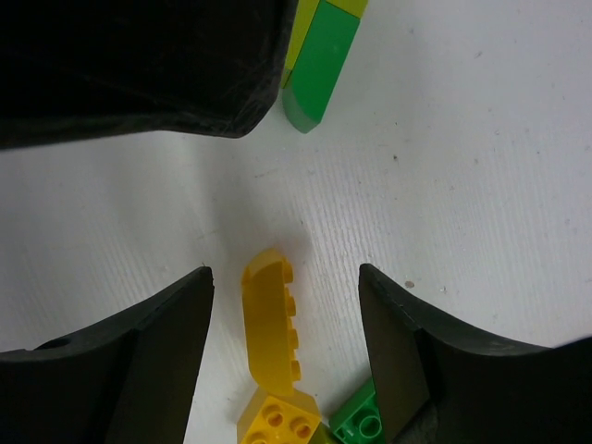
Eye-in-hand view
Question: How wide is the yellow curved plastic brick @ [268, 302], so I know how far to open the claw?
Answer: 20mm

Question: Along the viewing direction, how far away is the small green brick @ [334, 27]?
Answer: 149mm

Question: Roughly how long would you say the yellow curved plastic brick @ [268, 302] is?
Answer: 64mm

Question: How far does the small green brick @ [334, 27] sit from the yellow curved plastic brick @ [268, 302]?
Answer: 118mm

